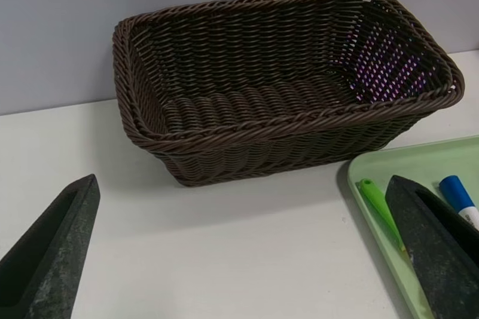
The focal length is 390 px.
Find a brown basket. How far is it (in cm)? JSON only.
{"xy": [274, 83], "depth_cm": 47.8}
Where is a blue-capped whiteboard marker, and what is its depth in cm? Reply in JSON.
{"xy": [452, 188], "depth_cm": 36.1}
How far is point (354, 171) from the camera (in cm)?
39.0
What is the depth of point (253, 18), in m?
0.423
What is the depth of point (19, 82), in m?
0.460
